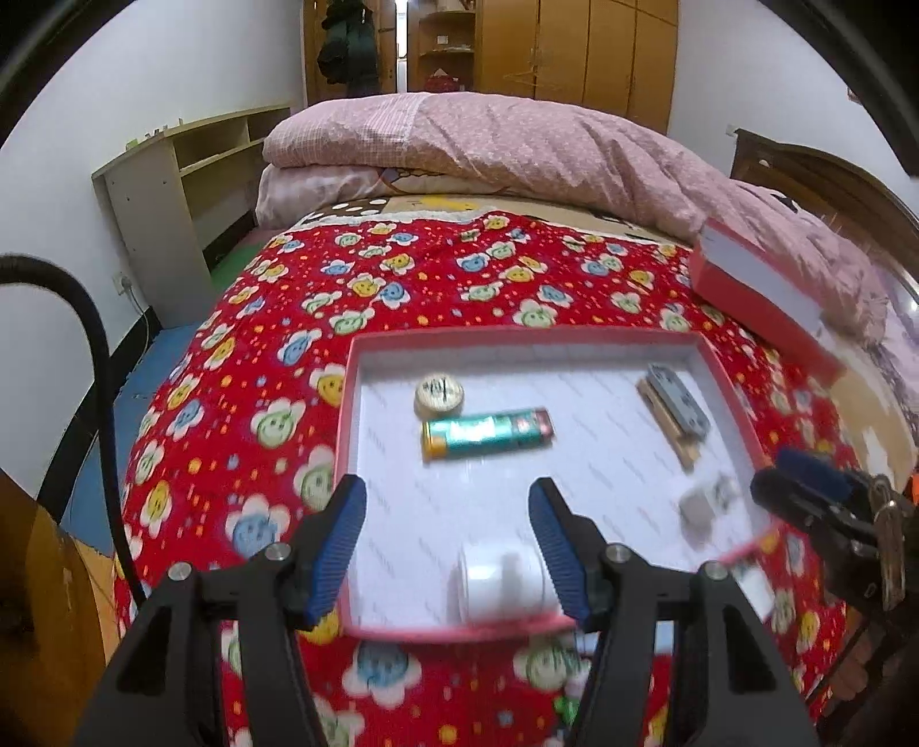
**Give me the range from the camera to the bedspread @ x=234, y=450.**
Roughly 20 cm from the viewpoint.

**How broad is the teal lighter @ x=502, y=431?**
It measures about 2 cm.

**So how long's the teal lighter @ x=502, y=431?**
Roughly 8 cm.

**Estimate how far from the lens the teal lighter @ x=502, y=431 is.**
It's about 20 cm away.

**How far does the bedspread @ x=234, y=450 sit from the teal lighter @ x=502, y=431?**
Approximately 17 cm.

